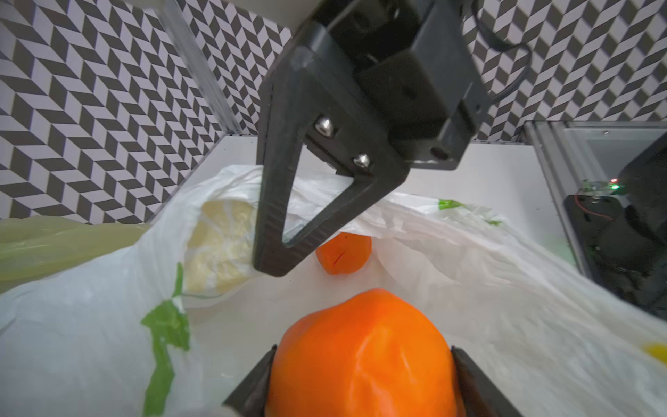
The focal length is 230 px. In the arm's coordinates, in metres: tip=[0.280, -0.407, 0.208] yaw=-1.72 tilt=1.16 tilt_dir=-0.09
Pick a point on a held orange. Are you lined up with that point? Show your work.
Held orange: at (364, 353)
Spot straight below the gripper: (352, 354)
Error right in the picture ≈ 0.007 m
Error up in the picture ≈ -0.006 m
Picture right, in the arm's axes = (cos(yaw), sin(yaw)) = (cos(-1.72), sin(-1.72)) = (-0.149, -0.989)
Picture up, in the arm's axes = (-sin(yaw), cos(yaw)) = (0.989, -0.149)
Move = error right × picture right + error up × picture up = 0.007 × (-0.149, -0.989) + (-0.006) × (0.989, -0.149) = (-0.007, -0.006) m
New position = tip + move = (0.280, -0.407) + (-0.007, -0.006) = (0.273, -0.413) m
Length of the move = √((-0.007)² + (-0.006)²) = 0.009 m
Lined up (within 0.02 m)? 0.009 < 0.02, so yes
